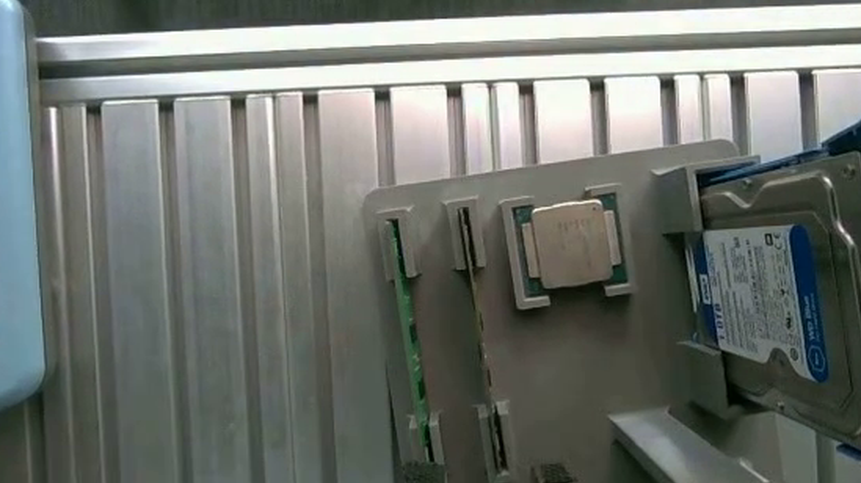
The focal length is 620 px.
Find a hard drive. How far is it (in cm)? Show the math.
Position in the image: (821, 292)
Opposite edges: (814, 152), (829, 437)
Apparent span = sqrt((829 - 814)**2 + (437 - 152)**2) = 285 px
Actual span ~ 10.5 cm
Depth = focal length * actual span / apparent span = 620 * 10.5 / 285 = 22.8 cm
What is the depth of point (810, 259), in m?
0.221
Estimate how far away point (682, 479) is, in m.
0.245
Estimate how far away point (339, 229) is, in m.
0.337
